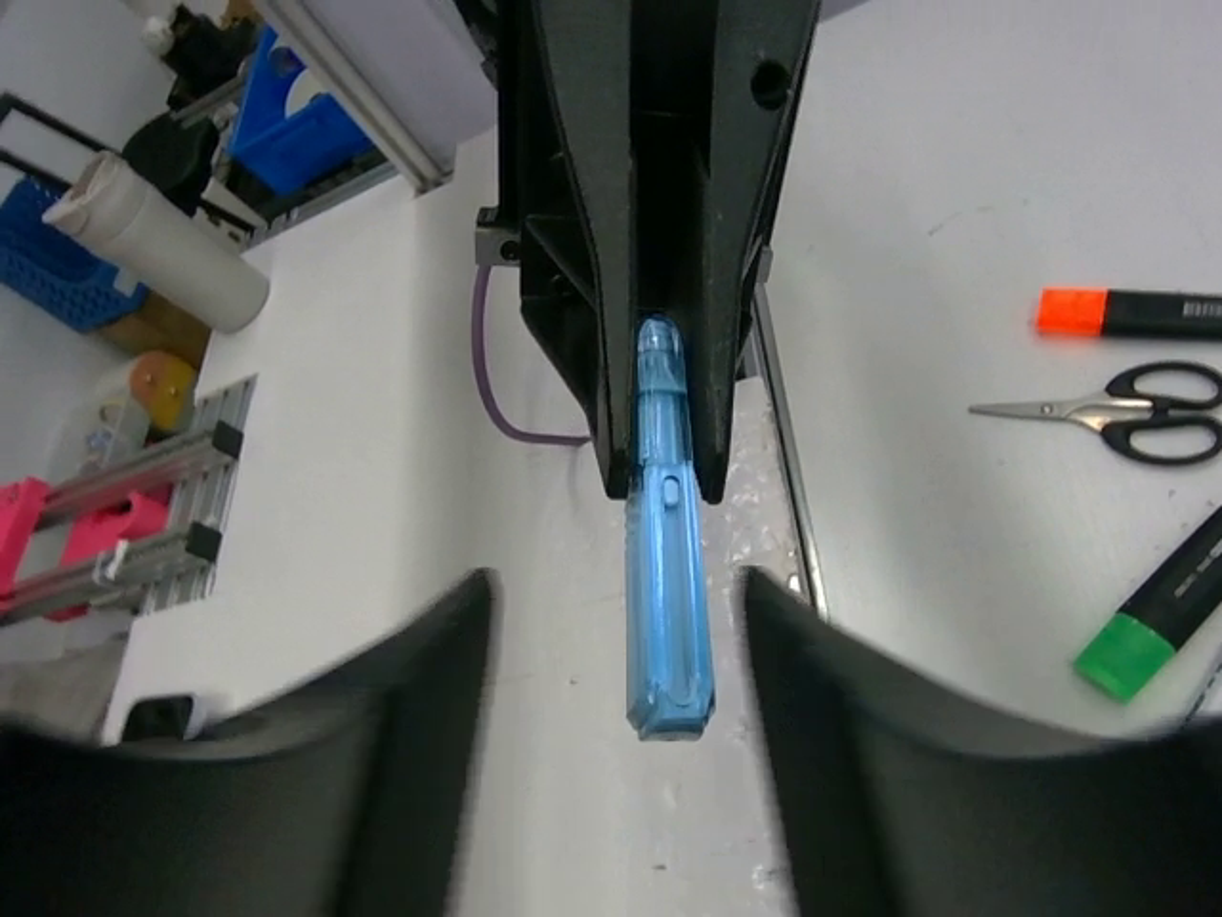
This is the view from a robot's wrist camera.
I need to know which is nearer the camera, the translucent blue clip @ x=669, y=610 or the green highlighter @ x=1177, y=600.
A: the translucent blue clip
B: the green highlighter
A
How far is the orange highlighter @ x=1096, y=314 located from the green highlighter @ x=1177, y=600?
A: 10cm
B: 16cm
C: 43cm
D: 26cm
B
